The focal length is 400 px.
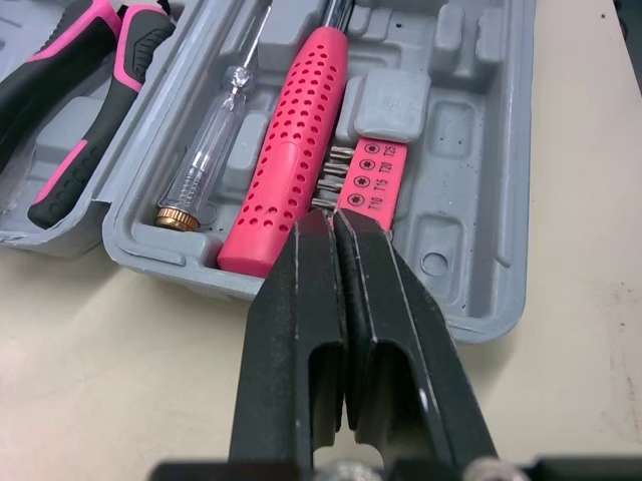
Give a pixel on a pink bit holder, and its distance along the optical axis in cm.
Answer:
(375, 175), 12.2 cm

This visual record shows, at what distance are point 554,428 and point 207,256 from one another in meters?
0.105

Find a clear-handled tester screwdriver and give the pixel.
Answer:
(207, 149)

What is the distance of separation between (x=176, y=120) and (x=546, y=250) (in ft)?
0.424

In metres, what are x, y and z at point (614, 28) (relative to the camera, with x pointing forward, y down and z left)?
(0.169, -0.092, -0.128)

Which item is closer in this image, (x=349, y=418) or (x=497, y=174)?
(x=349, y=418)

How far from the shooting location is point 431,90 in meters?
0.150

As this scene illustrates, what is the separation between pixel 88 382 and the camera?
123mm

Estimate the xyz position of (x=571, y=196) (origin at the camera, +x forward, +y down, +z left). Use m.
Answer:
(0.134, -0.015, -0.086)

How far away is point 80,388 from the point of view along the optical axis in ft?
0.400

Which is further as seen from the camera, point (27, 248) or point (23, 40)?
point (23, 40)

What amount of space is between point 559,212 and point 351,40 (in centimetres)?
10.7

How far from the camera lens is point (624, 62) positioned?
0.521 feet

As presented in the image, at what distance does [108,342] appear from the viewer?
0.127m

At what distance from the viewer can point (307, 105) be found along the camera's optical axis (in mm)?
133

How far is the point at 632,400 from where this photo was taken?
104 mm

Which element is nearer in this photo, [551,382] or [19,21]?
[551,382]

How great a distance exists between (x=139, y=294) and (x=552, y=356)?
13.1 cm

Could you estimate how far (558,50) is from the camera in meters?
0.167
